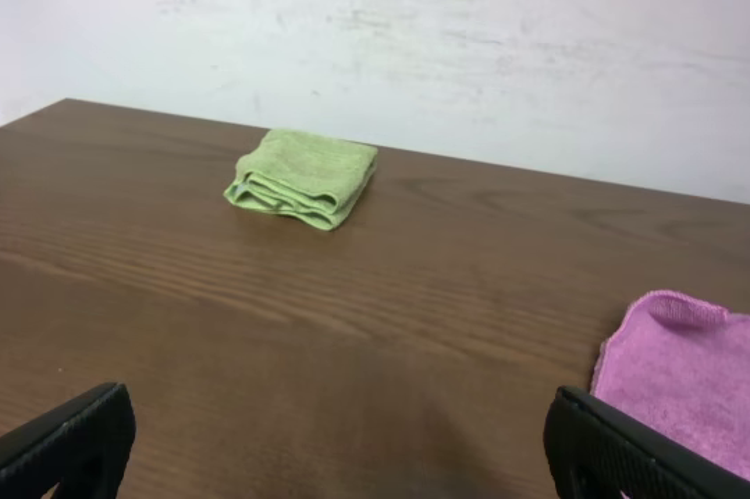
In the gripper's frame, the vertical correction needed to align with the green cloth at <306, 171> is 6.2 cm down.
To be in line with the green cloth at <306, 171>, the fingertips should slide 3.1 cm left.
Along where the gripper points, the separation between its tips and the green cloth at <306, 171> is 38.6 cm.
